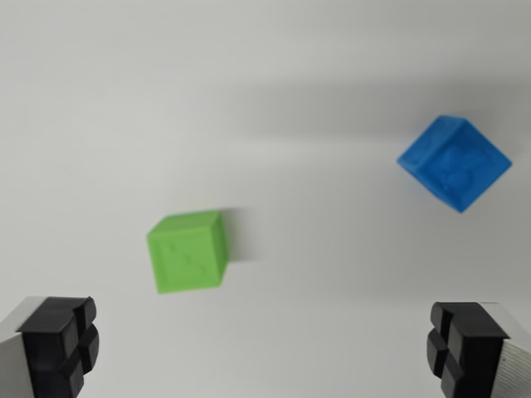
Prompt: How wide must the gripper open to fit around the blue cube at <452, 157>?
Response: 2.7 inches

Prompt: what depth is the green cube at <187, 244> at
Response: 13.8 inches

Prompt: From this vantage point, how far off is the blue cube at <452, 157>?
Response: 13.0 inches

